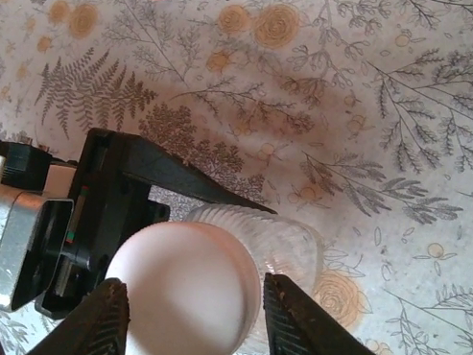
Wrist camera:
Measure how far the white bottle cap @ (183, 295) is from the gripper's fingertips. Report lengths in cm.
0.5
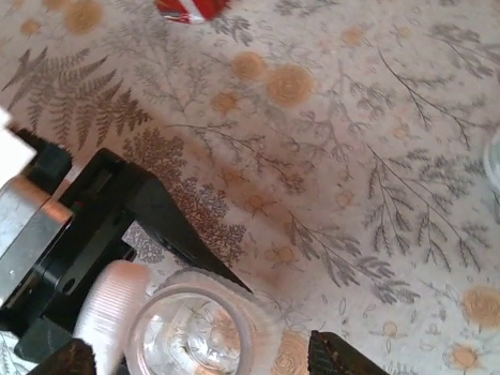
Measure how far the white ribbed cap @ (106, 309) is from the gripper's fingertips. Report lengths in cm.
4.6
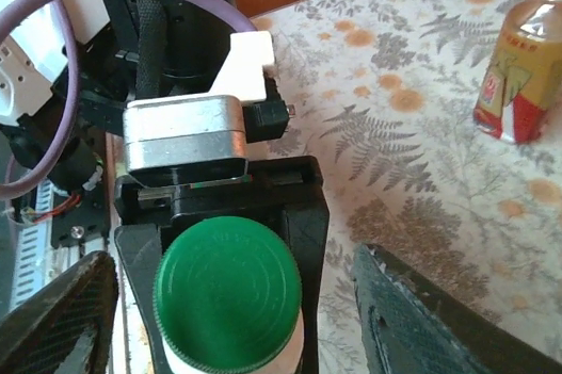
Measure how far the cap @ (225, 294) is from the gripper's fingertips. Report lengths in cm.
1.5
